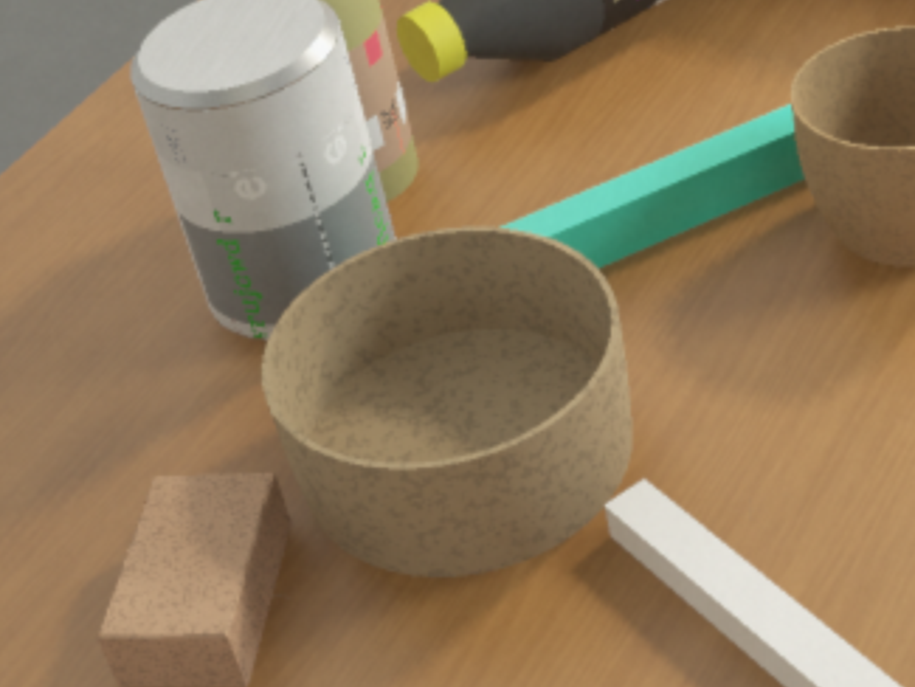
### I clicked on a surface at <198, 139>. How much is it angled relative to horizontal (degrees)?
90 degrees

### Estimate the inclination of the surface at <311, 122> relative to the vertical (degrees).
0 degrees

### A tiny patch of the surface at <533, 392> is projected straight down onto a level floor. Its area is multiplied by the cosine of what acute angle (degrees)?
0 degrees

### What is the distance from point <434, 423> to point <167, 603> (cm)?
11.3 centimeters

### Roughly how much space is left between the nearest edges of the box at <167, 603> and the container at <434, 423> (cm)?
0.5 centimeters

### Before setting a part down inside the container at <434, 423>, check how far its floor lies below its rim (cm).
4.2 centimeters

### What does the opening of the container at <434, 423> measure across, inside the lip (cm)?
10.9 centimeters

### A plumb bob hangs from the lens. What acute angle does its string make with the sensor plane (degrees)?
40 degrees

